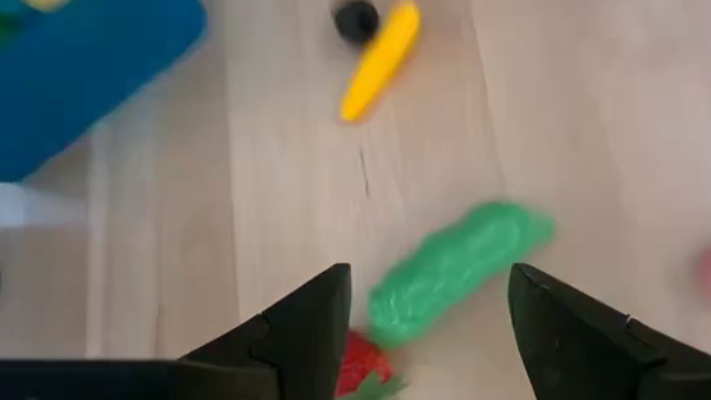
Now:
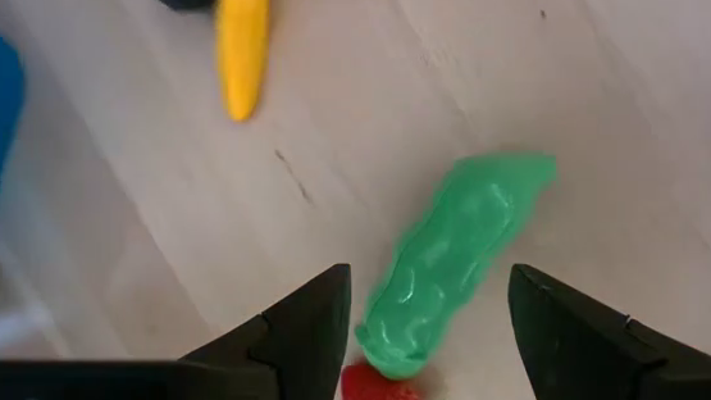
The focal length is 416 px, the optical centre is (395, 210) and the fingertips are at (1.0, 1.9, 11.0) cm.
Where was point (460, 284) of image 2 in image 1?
[462, 279]
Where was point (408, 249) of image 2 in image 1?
[432, 245]
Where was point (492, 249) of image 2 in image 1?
[491, 265]
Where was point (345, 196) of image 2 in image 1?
[397, 200]
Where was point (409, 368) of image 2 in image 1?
[400, 334]
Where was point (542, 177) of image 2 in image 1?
[544, 233]
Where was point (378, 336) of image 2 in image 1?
[388, 300]
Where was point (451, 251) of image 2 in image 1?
[461, 257]
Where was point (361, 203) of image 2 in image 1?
[406, 210]
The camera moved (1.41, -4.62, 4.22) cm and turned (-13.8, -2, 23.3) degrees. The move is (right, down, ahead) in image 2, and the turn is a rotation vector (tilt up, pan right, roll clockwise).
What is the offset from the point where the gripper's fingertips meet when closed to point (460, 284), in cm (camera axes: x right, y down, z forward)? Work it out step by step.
Same point in image 1: (462, 279)
Lens distortion: small
Corrected for the turn = (462, 279) rotated by (13.8, 2, -23.3) degrees = (478, 146)
Disparity in y = 146 - 284 = -138 px
Pixels from centre = 146 - 210 = -64 px
Depth = (focal length × move down - pixels from centre × move ahead) / disparity = (416 × (-4.62) - (-64) × 4.22) / (-138) = (-1921.92 - (-270.08)) / (-138) = -1651.84 / (-138) = 12.0 cm
Right of the camera = (x - centre x) × depth / focal length = (460 - 395) × 12.0 / 416 = 1.9 cm
Down from the camera = (y - centre y) × depth / focal length = (284 - 210) × 12.0 / 416 = 2.1 cm
Offset = (right, down, depth) - fingertips = (1.9, 2.1, 12.0) - (1.0, 1.9, 11.0) = (0.9, 0.2, 1.0) cm
Between the fingers? maybe
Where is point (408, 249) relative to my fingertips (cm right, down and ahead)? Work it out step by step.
Same point in image 1: (432, 245)
Lens distortion: small
Corrected for the turn = (432, 245) rotated by (13.8, 2, -23.3) degrees = (438, 126)
Disparity in y = 126 - 249 = -123 px
Pixels from centre = 126 - 210 = -84 px
Depth = (focal length × move down - pixels from centre × move ahead) / disparity = (416 × (-4.62) - (-84) × 4.22) / (-123) = (-1921.92 - (-354.48)) / (-123) = -1567.44 / (-123) = 12.7 cm
Right of the camera = (x - centre x) × depth / focal length = (408 - 395) × 12.7 / 416 = 0.4 cm
Down from the camera = (y - centre y) × depth / focal length = (249 - 210) × 12.7 / 416 = 1.2 cm
Offset = (right, down, depth) - fingertips = (0.4, 1.2, 12.7) - (1.0, 1.9, 11.0) = (-0.6, -0.7, 1.7) cm
Between the fingers? no
